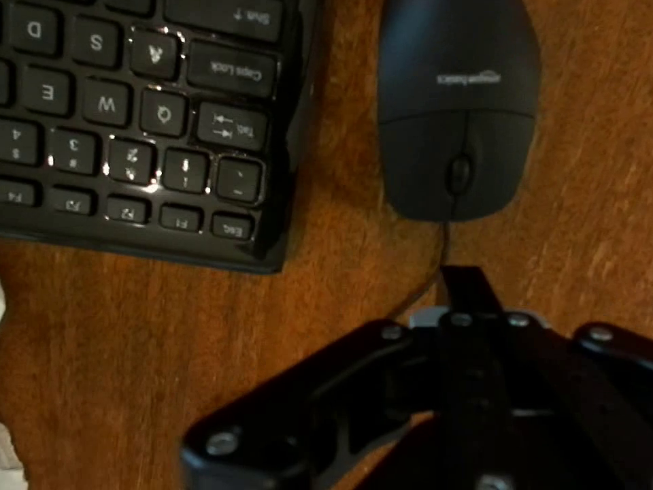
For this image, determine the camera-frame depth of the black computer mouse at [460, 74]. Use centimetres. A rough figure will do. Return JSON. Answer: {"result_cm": 17}
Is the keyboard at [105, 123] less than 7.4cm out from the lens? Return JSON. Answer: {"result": false}
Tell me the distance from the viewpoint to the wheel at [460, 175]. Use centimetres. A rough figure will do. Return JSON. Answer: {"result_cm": 19}
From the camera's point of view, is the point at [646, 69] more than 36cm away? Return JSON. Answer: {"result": false}
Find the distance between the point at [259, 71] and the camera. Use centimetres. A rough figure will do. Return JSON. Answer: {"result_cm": 18}
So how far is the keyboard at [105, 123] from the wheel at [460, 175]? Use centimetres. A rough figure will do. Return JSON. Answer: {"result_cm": 13}
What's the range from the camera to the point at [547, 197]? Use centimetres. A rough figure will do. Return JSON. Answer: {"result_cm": 21}
